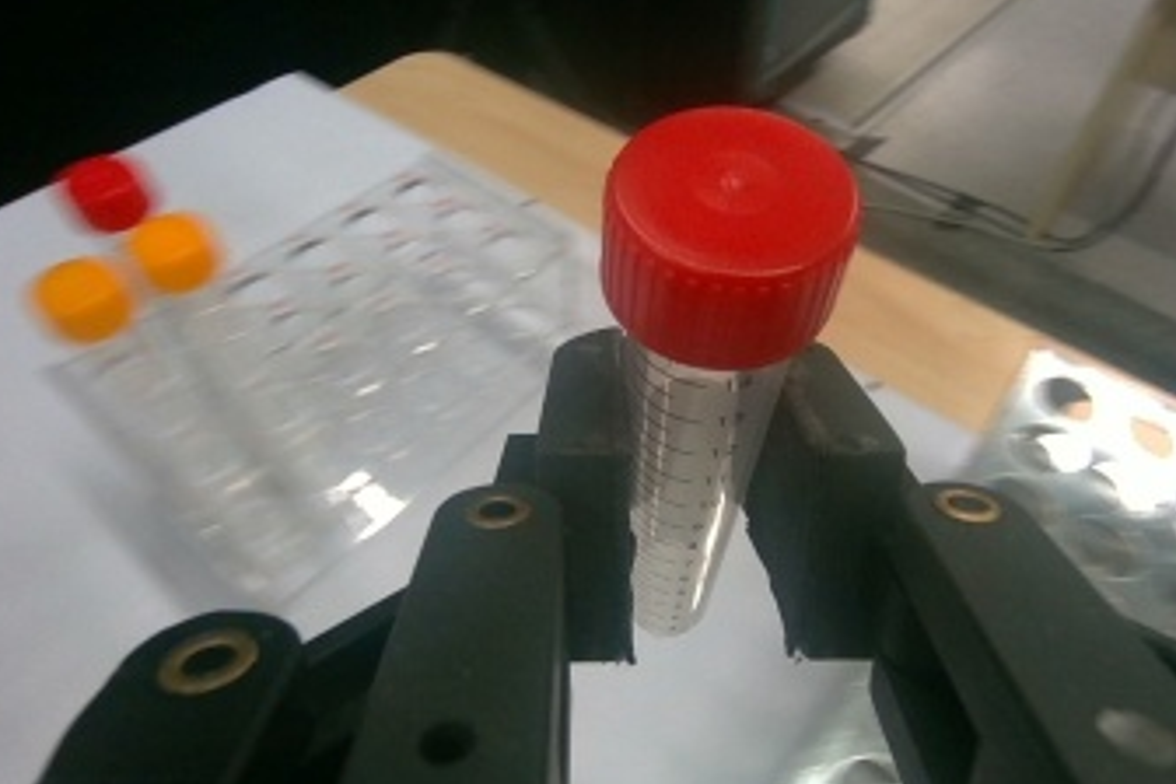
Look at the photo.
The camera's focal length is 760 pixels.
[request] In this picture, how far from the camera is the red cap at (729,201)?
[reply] 5.7 cm
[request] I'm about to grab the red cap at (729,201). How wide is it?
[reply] 2.0 cm
